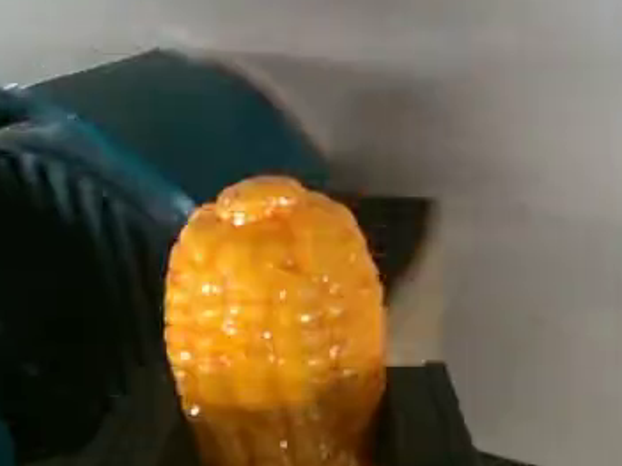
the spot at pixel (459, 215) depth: 32.0 centimeters
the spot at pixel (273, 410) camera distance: 12.0 centimeters
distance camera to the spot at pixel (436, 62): 29.6 centimeters
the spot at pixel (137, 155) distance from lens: 22.7 centimeters
